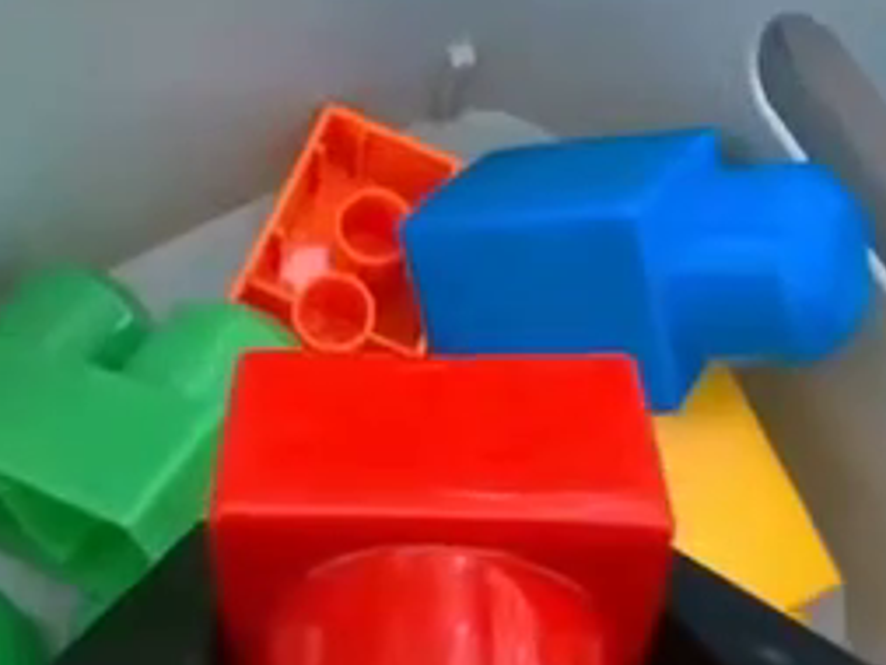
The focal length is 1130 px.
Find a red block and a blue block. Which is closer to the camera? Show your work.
Red block: pixel (435, 519), depth ≈ 7.5 cm
Blue block: pixel (600, 246), depth ≈ 14.9 cm
Compare the depths: 7.5 < 14.9
Answer: red block
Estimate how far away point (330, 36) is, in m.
0.17
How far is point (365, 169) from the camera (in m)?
0.19
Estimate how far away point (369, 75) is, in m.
0.19
